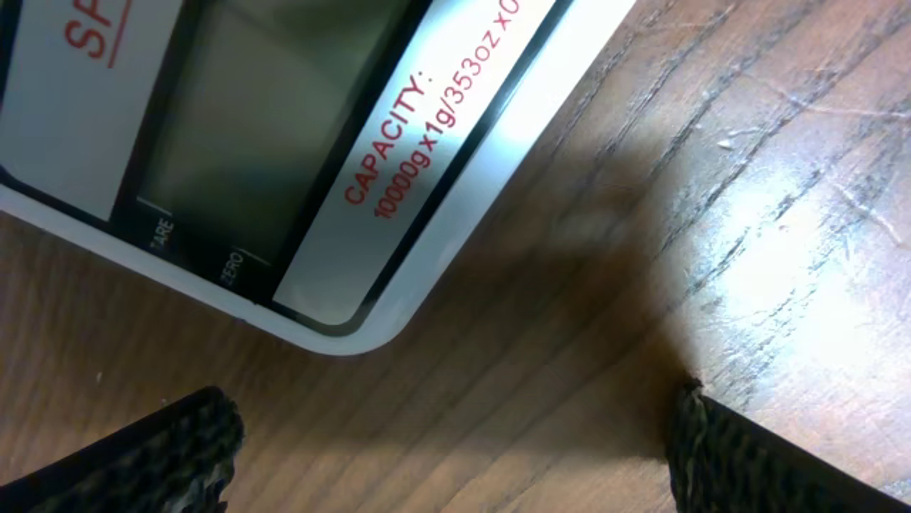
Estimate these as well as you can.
How far off are the gripper fingertips from the white scale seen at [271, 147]? Answer: around 6.4 centimetres
